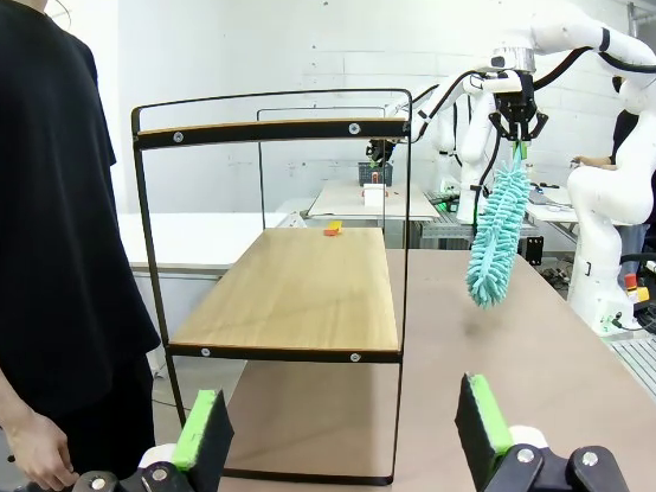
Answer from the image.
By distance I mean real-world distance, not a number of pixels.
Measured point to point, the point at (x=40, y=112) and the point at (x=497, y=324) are 2.5 ft apart.
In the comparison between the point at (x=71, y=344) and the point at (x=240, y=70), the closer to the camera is the point at (x=71, y=344).
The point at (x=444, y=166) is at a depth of 8.8 ft.
